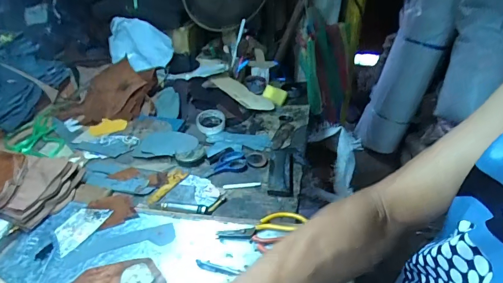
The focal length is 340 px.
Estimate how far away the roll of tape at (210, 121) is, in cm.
104.9
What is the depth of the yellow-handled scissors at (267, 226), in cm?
65.9
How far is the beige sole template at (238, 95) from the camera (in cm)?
115.0
